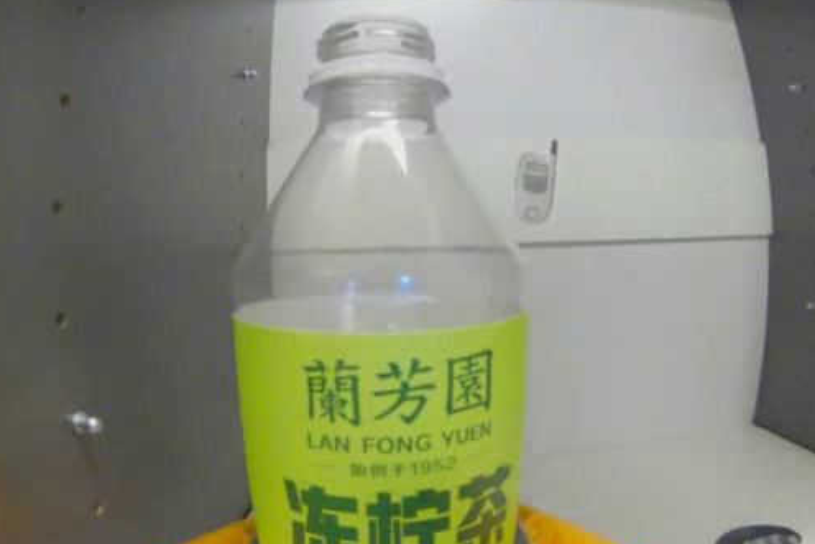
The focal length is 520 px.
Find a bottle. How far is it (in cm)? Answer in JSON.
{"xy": [378, 265], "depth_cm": 9.0}
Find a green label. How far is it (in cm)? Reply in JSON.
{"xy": [378, 408], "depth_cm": 8.2}
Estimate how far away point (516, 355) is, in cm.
9.5
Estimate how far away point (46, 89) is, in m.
0.12
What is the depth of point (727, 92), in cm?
32.8
